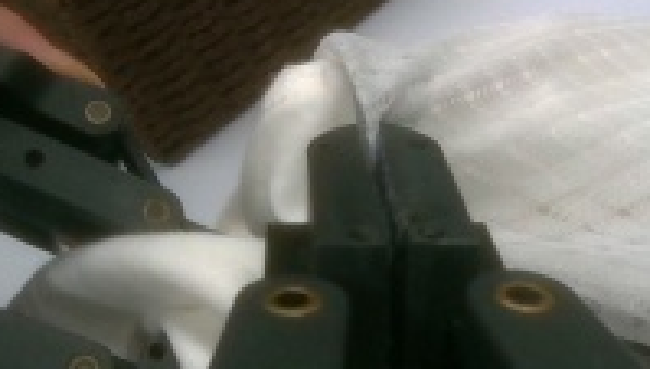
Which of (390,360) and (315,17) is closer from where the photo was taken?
(390,360)

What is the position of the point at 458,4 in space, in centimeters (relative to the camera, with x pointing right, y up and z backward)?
(7.8, 10.6, -41.4)

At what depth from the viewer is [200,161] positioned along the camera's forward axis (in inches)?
15.06

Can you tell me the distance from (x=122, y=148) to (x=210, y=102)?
0.820 feet

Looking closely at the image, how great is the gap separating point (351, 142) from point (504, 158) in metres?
0.04

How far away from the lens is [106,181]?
12.4 cm

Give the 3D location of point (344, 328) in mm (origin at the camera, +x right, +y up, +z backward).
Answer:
(2, -17, -85)

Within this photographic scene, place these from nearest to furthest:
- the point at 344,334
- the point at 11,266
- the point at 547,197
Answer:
1. the point at 344,334
2. the point at 547,197
3. the point at 11,266

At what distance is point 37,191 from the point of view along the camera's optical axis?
0.11 metres

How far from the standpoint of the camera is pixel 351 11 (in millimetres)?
412

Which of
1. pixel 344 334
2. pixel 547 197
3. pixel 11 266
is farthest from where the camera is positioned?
pixel 11 266

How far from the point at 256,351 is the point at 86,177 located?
2.22 inches

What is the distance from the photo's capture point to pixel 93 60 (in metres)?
0.32

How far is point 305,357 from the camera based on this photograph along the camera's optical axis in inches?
3.14

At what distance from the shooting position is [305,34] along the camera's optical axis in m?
0.40

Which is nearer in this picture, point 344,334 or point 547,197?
point 344,334

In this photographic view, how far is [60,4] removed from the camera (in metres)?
0.29

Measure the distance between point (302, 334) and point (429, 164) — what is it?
0.05 m

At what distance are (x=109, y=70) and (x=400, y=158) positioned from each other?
23.9 centimetres

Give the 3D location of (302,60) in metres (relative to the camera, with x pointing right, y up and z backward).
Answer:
(-0.013, 0.072, -0.405)

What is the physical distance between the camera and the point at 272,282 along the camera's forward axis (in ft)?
0.31
